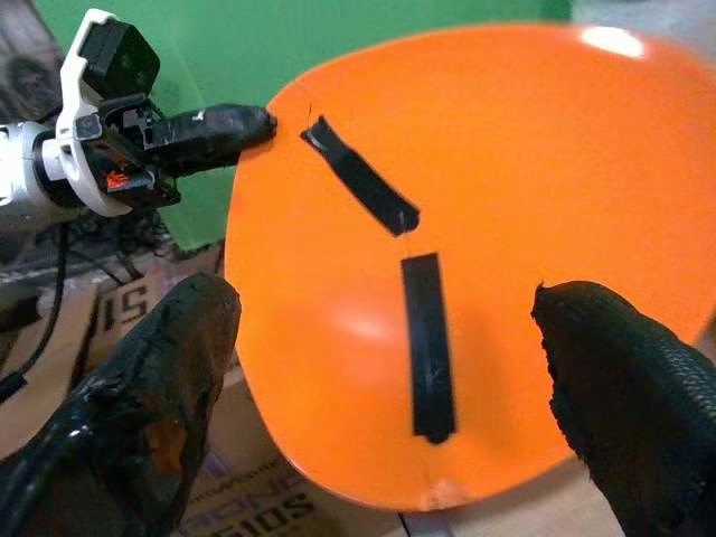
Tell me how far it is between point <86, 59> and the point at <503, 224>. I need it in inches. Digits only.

9.9

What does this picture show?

A smooth, curved panel with two dark strips on it is in front of a gripper, with cardboard boxes and a green surface behind.

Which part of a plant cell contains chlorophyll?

The chloroplasts

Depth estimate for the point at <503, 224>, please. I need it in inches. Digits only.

8.1

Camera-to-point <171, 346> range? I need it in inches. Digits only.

2.9

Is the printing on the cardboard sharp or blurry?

Somewhat blurry

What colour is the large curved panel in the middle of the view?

The panel is bright orange.

